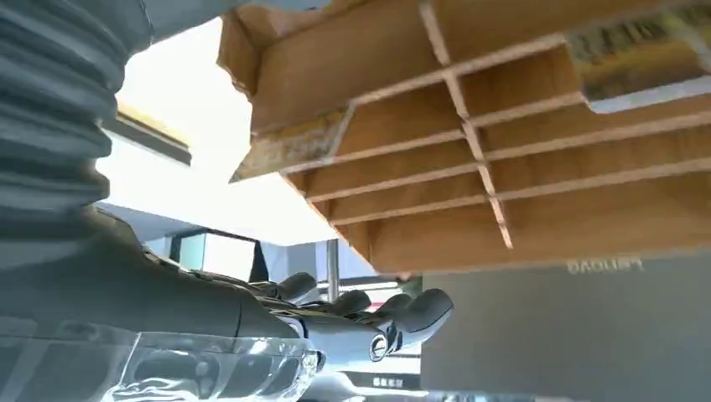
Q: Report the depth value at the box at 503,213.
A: Approximately 0.20 m
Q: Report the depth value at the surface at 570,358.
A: Approximately 0.32 m
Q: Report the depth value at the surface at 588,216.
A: Approximately 0.21 m
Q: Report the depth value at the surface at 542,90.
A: Approximately 0.14 m
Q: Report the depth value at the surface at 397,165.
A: Approximately 0.19 m
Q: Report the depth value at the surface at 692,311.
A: Approximately 0.30 m
